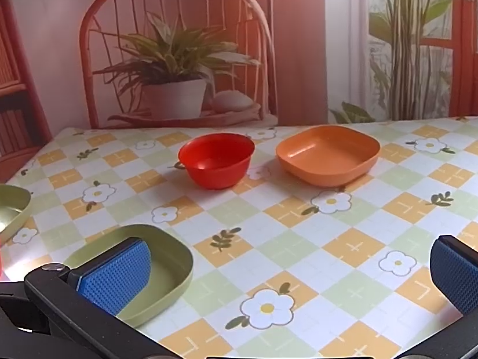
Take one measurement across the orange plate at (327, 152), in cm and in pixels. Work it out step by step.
Physical size ≈ 16.3 cm
Opposite edges: (276, 156), (378, 156)
Apparent size = 378 - 276 = 102 px
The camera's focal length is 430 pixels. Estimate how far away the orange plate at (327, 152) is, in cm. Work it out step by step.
Distance from the camera = focal length × physical size / apparent size = 430 × 16.3 / 102 = 68.7 cm
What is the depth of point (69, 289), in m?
0.08
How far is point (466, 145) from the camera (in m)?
0.72
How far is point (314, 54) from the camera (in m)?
0.92
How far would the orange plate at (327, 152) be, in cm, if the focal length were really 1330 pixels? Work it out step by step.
Distance from the camera = focal length × physical size / apparent size = 1330 × 16.3 / 102 = 212.5 cm
